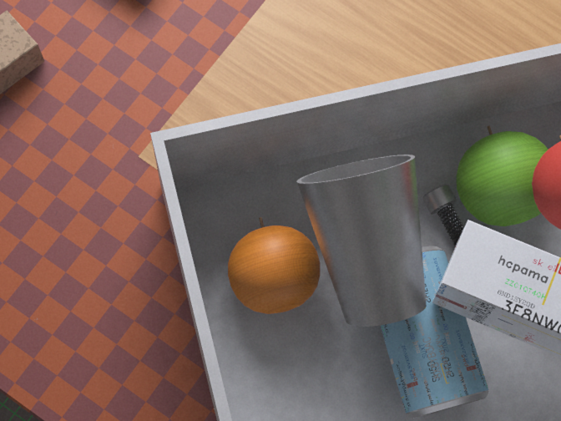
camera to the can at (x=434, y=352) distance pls 694mm.
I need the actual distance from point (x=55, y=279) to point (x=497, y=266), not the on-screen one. 354mm.
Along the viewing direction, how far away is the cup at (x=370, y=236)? 636mm.
